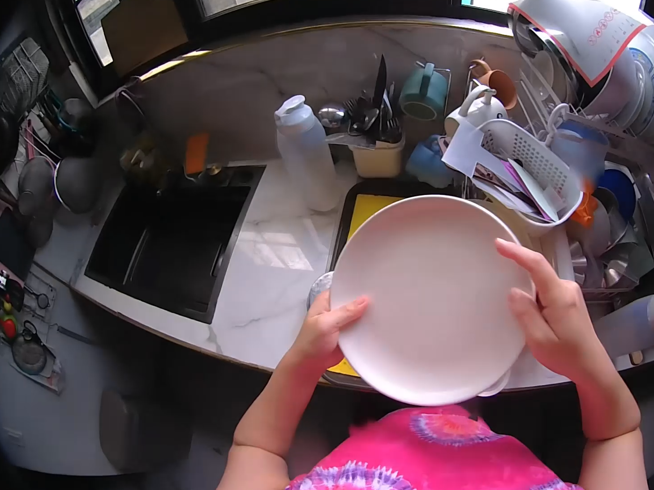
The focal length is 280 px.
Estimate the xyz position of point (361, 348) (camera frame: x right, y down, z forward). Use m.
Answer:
(0.033, 0.106, 0.267)

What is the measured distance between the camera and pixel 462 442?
0.24 metres

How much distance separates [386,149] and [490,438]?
1.791ft

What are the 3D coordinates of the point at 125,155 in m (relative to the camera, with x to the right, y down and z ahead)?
(-0.777, -0.322, 0.793)

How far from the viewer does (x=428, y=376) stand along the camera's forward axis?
0.22m

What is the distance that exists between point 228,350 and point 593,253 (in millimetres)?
715

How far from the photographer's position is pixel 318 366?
28.7cm

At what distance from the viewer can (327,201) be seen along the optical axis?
2.003ft

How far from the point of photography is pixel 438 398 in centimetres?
20.6

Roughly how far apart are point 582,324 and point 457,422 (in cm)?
25.5

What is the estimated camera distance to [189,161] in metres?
0.73

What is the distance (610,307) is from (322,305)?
59.1 centimetres

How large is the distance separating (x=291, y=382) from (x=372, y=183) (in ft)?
1.65

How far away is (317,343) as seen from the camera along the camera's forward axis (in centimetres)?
26.7

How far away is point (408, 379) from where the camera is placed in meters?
0.23

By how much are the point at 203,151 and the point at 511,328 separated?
81.4cm

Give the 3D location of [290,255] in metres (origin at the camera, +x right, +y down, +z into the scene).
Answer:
(-0.080, 0.024, 0.600)

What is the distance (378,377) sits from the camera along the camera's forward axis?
24.5cm
